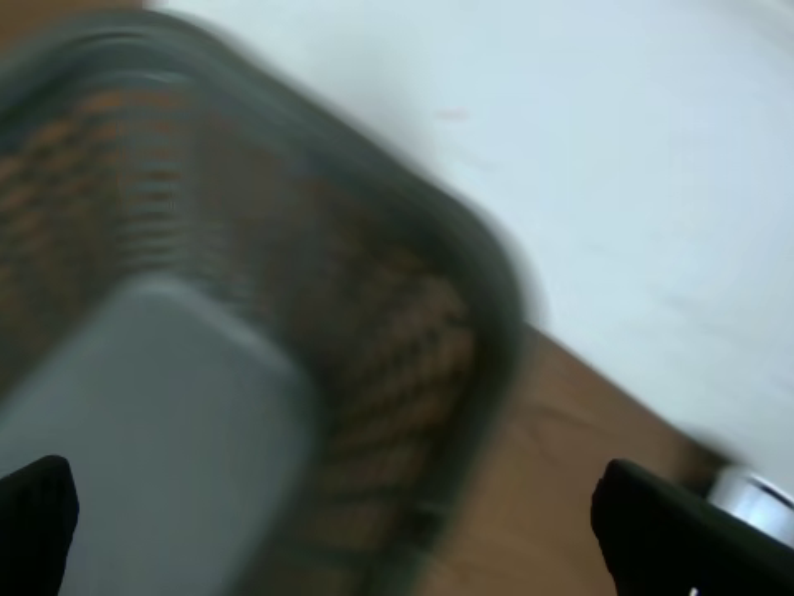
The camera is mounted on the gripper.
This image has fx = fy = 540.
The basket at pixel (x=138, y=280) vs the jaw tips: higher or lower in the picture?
The basket at pixel (x=138, y=280) is higher in the picture.
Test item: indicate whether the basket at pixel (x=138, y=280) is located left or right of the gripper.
It's left for the basket at pixel (x=138, y=280).
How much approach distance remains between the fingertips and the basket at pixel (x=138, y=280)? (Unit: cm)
37.2 centimeters along the approach axis.
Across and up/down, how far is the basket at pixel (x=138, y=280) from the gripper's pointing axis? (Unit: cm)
Shift 17.5 centimeters left and 12.7 centimeters down.
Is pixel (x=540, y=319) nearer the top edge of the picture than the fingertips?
Yes.
